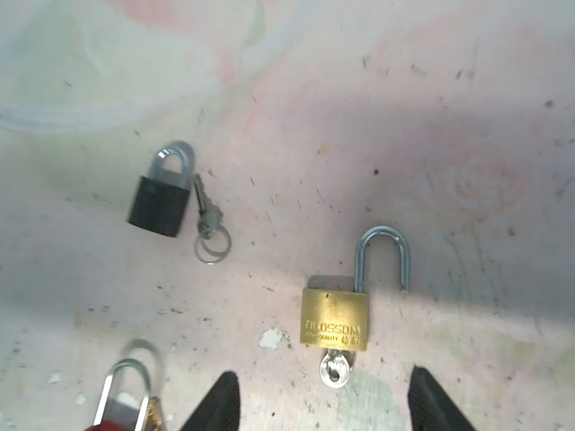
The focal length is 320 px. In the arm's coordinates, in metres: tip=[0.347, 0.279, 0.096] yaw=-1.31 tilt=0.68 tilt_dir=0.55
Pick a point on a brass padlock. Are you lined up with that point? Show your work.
Brass padlock: at (334, 317)
Where the gripper would land, going straight down: (348, 336)
Gap right in the image ≈ -0.007 m
Gap up in the image ≈ 0.008 m
Image right, in the arm's axes = (cos(yaw), sin(yaw)) = (cos(-1.31), sin(-1.31)) = (0.258, -0.966)
Image up, in the arm's axes = (-sin(yaw), cos(yaw)) = (0.966, 0.258)
Move = gap right × image right + gap up × image up = -0.007 × (0.258, -0.966) + 0.008 × (0.966, 0.258) = (0.006, 0.009) m
New position = tip + move = (0.347, 0.279) + (0.006, 0.009) = (0.353, 0.288) m
Distance to move = √(0.006² + 0.009²) = 0.011 m
Lined up (within 0.02 m)? 0.011 < 0.02, so yes
